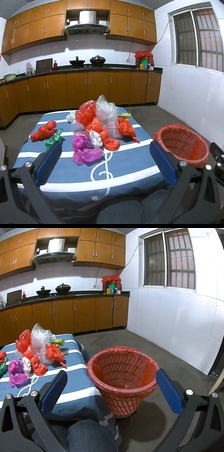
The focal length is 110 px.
1. What distance separates the purple bag at (84, 149) from the camera? Reply in plain English.
I'd estimate 31.6 cm.
2. Which is at a greater distance from the camera, the blue striped cloth at (65, 182) or the spot at pixel (97, 114)? Reply in plain English.
The farther one is the spot at pixel (97, 114).
3. How far does the camera sit from the red bag at (183, 143)? Reply in plain English.
Around 49.1 cm.
4. Would you say the white bag at (96, 138) lies more than 69 cm from where the camera is? Yes or no?
no
5. Give me the range from the camera to the spot at pixel (76, 50). Reply in plain English.
Around 190.4 cm.
